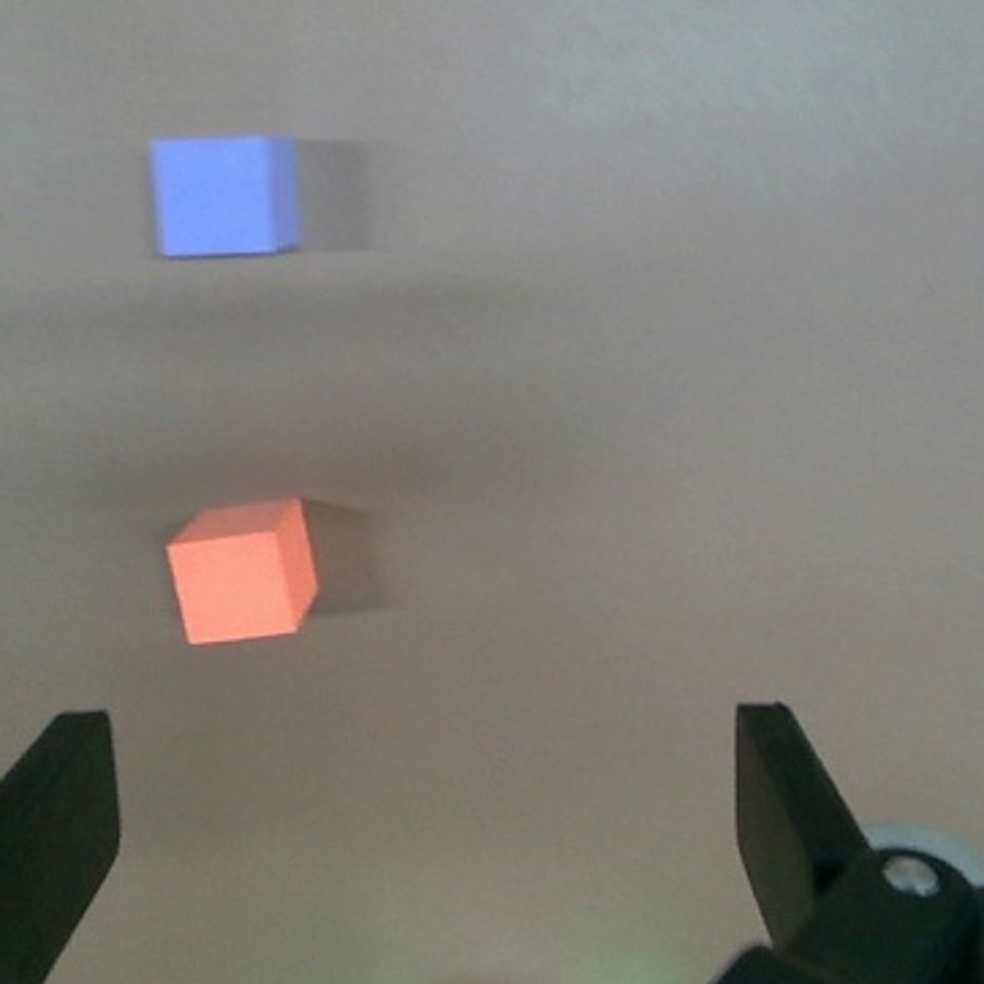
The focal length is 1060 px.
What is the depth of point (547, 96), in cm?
58.8
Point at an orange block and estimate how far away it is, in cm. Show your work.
Location: (237, 561)
Opposite edges: (175, 583), (312, 562)
Span in the image = √((312 − 175)² + (583 − 562)²) = 139 px
True span ≈ 7.8 cm
Distance = focal length × true span ÷ span in the image = 1060 × 7.8 ÷ 139 = 59.5 cm
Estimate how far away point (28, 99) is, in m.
0.603
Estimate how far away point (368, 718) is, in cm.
66.3
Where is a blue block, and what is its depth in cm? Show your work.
Location: (226, 194)
Opposite edges: (223, 136), (228, 253)
Span in the image = √((228 − 223)² + (253 − 136)²) = 117 px
True span ≈ 6.0 cm
Distance = focal length × true span ÷ span in the image = 1060 × 6.0 ÷ 117 = 54.4 cm
